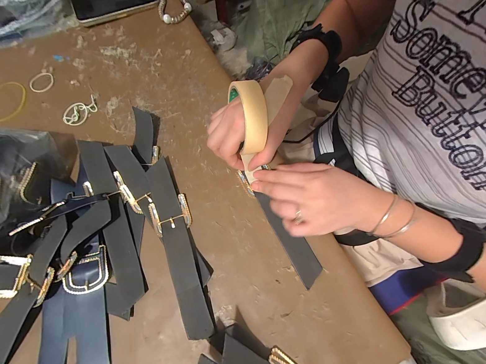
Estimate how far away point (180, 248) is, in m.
0.257
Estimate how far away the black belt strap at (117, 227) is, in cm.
27.1
